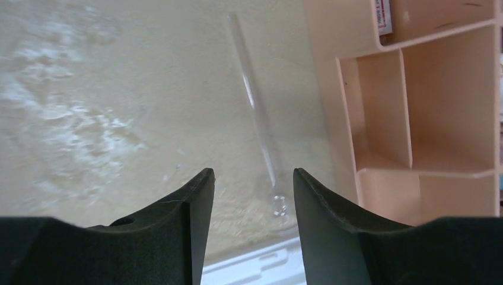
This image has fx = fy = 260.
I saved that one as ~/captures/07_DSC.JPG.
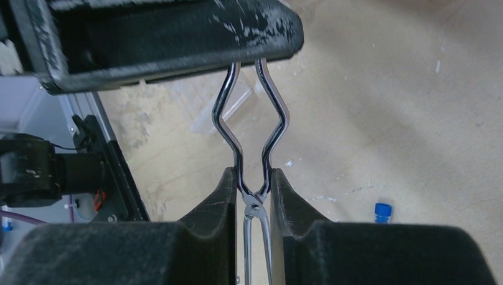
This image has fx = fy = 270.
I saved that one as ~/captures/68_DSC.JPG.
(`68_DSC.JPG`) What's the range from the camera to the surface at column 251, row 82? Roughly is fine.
It's 303 millimeters away.

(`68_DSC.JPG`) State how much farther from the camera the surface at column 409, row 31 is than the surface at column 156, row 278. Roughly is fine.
Something like 189 millimeters.

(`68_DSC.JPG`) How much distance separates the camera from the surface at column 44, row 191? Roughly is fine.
It's roughly 348 millimeters from the lens.

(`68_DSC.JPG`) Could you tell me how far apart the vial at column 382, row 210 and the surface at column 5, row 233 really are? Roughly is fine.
Around 861 millimeters.

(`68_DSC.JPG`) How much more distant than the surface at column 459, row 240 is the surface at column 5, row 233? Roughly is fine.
639 millimeters.

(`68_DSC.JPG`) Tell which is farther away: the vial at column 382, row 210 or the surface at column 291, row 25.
My answer is the vial at column 382, row 210.

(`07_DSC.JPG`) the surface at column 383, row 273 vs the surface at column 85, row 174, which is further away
the surface at column 85, row 174

